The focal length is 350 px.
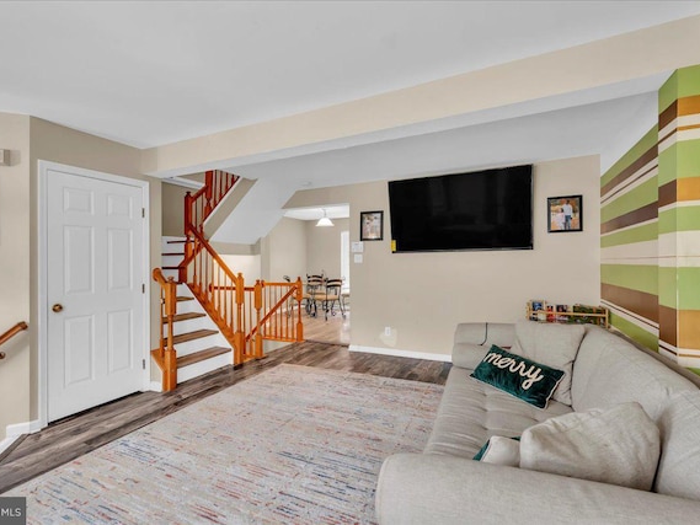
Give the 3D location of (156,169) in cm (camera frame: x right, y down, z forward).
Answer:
(-192, -93, 336)

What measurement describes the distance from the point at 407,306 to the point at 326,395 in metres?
1.87

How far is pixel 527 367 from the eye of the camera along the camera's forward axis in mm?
2271

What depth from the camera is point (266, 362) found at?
4330 mm

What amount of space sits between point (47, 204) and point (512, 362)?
12.2ft

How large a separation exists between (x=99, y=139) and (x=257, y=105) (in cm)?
168

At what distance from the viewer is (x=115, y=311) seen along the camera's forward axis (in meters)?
3.21

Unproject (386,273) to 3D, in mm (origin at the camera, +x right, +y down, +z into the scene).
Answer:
(494, 152, 4774)

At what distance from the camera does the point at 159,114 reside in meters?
2.67

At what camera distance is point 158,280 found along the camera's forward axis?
11.5 feet

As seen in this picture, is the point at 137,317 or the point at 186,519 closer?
the point at 186,519

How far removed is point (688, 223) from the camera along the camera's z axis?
1.75 m

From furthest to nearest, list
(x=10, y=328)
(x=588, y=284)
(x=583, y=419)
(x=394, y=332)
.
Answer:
1. (x=394, y=332)
2. (x=588, y=284)
3. (x=10, y=328)
4. (x=583, y=419)

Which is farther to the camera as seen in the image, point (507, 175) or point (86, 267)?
point (507, 175)

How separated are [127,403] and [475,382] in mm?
3032

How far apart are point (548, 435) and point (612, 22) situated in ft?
6.38

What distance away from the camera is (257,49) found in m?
1.87

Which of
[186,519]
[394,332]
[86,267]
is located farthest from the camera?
[394,332]

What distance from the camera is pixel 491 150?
3576 millimetres

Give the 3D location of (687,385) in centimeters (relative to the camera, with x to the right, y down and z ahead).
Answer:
(124, 45, 134)

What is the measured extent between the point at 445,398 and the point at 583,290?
2610mm

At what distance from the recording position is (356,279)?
4.97 meters
